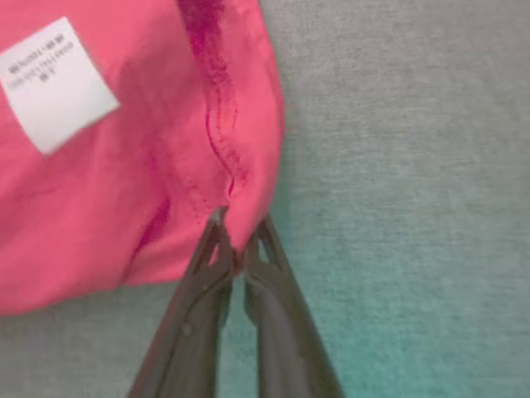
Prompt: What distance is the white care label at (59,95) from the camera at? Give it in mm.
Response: 102 millimetres.

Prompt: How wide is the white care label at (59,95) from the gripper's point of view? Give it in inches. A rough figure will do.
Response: 1 inch.

